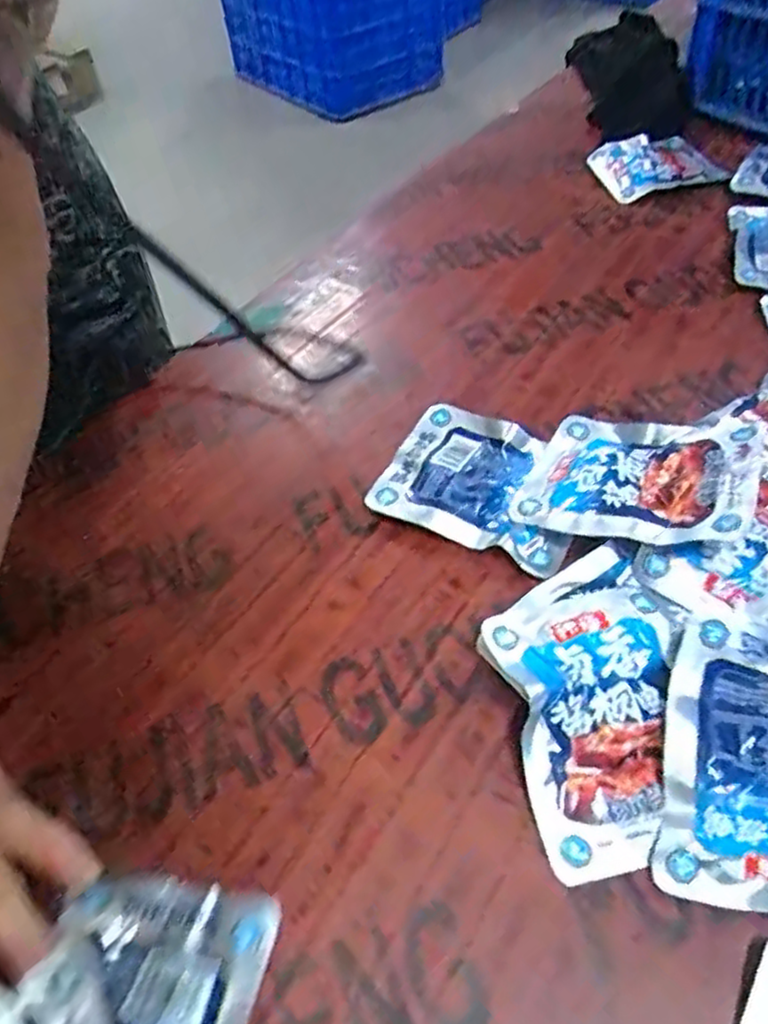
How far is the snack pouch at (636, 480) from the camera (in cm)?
42.3
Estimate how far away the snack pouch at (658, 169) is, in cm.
80.9
